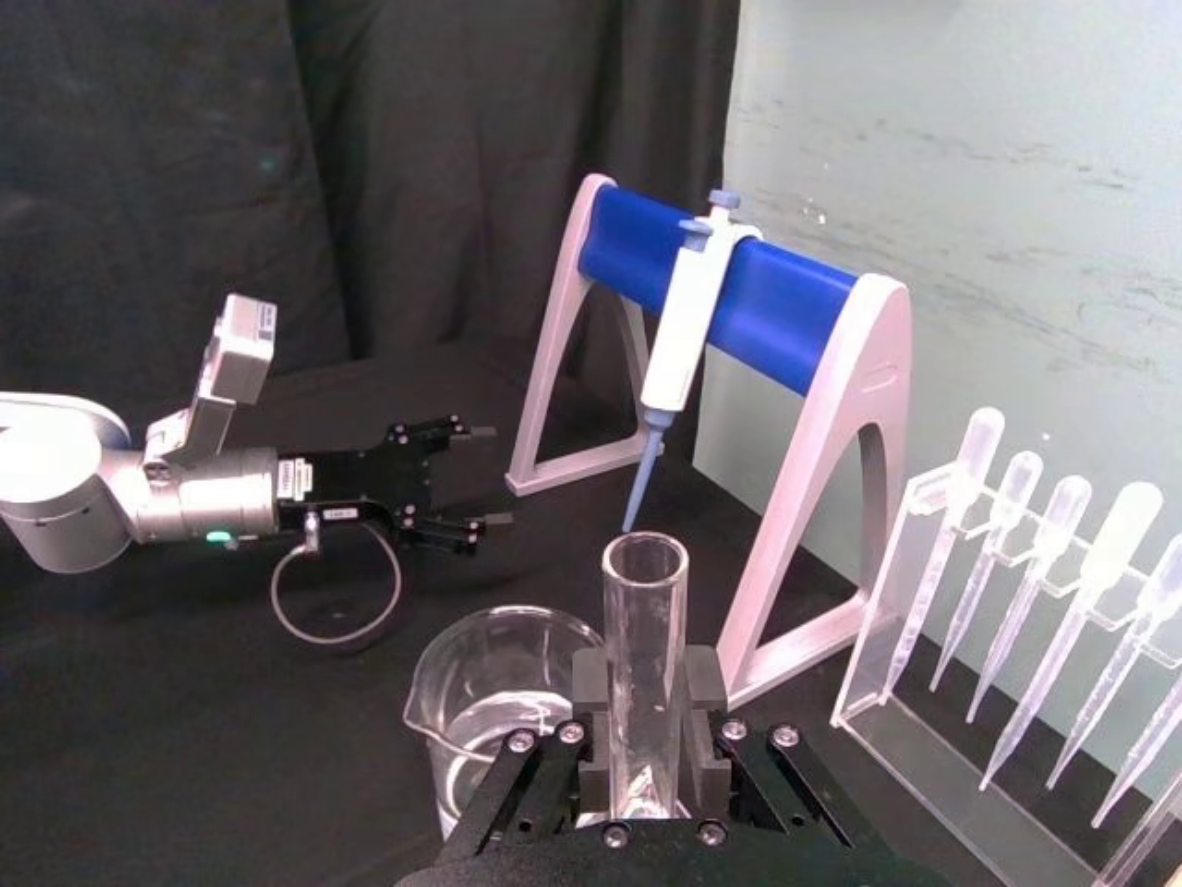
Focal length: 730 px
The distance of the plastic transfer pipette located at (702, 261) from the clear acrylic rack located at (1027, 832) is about 0.374m.
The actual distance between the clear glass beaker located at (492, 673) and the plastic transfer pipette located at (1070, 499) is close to 0.295m.
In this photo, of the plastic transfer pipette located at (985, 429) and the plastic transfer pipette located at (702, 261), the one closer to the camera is the plastic transfer pipette located at (985, 429).
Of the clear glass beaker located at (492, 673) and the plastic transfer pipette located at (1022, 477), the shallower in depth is the plastic transfer pipette.
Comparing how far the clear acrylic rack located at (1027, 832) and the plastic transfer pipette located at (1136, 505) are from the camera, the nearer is the plastic transfer pipette.
